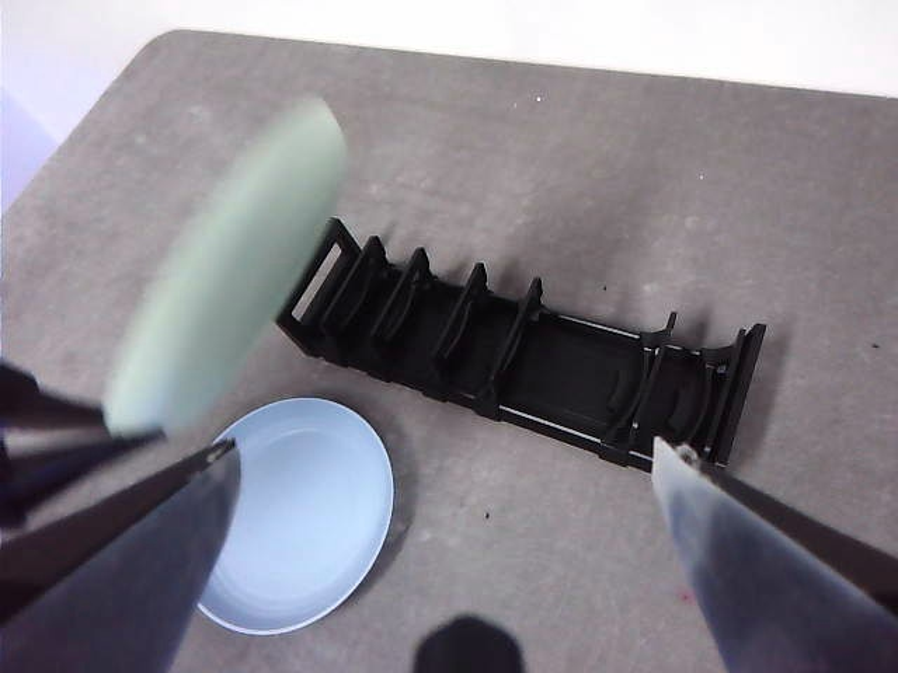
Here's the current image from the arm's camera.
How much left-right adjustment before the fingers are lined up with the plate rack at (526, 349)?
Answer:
Right: 6.2 centimeters.
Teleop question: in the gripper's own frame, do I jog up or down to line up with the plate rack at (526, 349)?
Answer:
Down.
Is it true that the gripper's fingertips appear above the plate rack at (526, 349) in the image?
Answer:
No.
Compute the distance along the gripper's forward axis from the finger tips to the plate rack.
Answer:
Approximately 41.9 centimeters.
